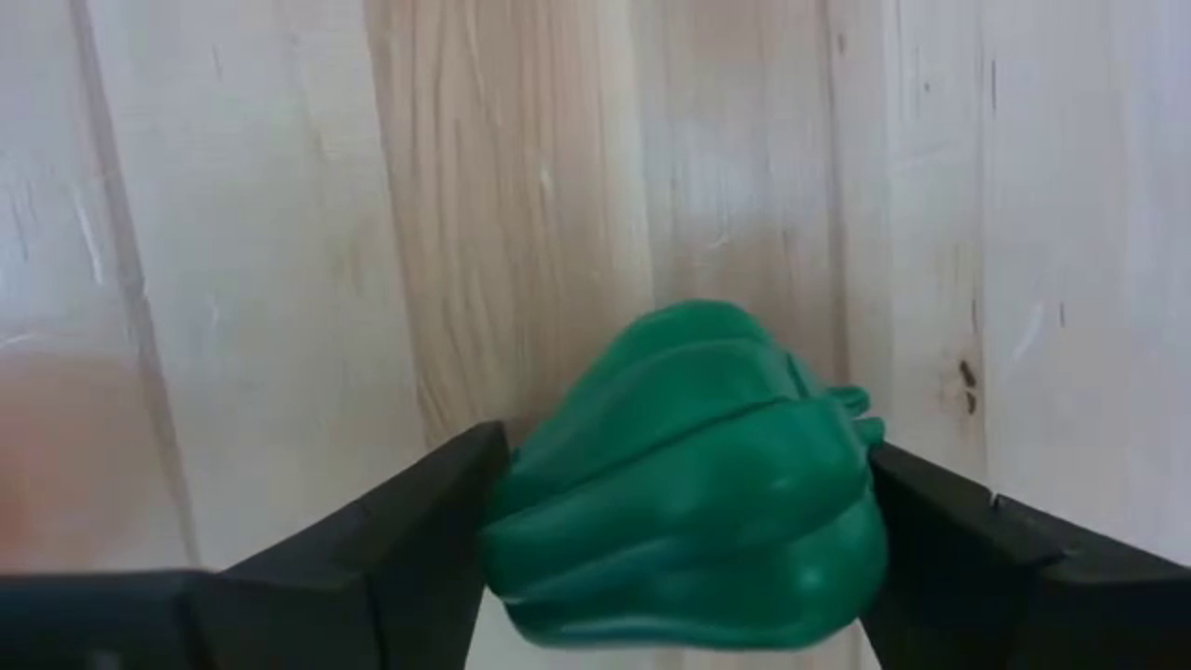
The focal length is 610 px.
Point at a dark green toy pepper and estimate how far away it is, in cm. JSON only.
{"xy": [683, 531], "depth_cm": 7.0}
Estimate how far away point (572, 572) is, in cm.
7.5
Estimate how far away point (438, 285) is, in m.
0.102
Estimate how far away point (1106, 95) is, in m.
0.104
